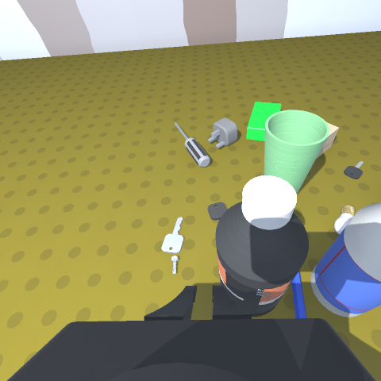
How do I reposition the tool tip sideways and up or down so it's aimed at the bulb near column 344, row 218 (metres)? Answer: right: 0.160, up: 0.037
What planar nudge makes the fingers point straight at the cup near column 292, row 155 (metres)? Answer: right: 0.089, up: 0.108
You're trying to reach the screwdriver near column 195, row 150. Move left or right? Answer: left
